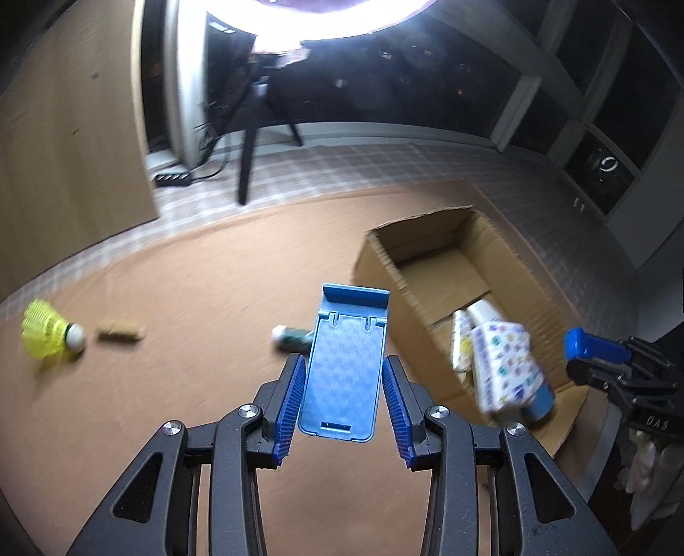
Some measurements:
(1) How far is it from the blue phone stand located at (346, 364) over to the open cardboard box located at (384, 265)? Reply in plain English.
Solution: The blue phone stand located at (346, 364) and the open cardboard box located at (384, 265) sit about 105 millimetres from each other.
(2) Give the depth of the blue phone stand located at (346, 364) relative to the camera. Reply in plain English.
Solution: In camera coordinates, the blue phone stand located at (346, 364) has a depth of 121 millimetres.
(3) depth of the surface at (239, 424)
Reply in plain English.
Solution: The surface at (239, 424) appears at a camera distance of 70 millimetres.
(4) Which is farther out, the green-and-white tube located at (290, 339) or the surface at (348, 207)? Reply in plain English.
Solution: Of the green-and-white tube located at (290, 339) and the surface at (348, 207), the one farther from the camera is the surface at (348, 207).
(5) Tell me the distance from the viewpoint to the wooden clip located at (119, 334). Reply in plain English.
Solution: Seen from the camera, the wooden clip located at (119, 334) lies at a depth of 176 millimetres.
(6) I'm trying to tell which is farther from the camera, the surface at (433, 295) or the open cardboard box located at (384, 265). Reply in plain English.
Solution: Of the pair the surface at (433, 295) and the open cardboard box located at (384, 265), the one farther out is the surface at (433, 295).
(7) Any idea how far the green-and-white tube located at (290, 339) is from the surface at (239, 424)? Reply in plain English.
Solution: The Euclidean distance from the green-and-white tube located at (290, 339) to the surface at (239, 424) measures 139 millimetres.
